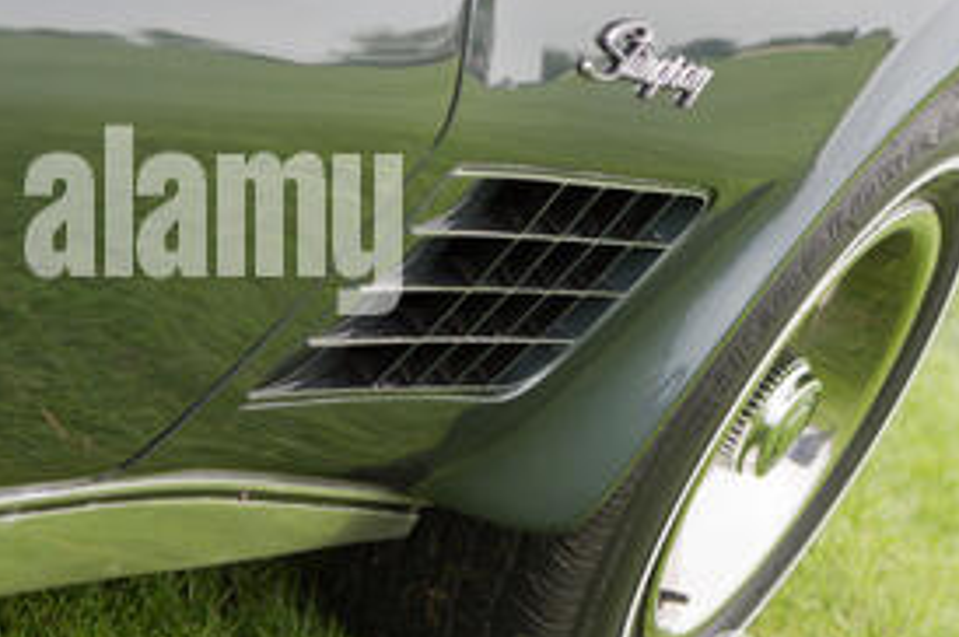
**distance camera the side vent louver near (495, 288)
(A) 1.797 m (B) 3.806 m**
A

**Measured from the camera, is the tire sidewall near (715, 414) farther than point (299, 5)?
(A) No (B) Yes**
B

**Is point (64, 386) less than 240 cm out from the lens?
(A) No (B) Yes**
B

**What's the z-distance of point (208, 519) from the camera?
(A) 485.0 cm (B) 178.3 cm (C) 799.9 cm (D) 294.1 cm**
B

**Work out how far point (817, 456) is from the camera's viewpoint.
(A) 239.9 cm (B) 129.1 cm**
A

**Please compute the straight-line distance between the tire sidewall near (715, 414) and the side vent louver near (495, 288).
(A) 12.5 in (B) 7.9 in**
A

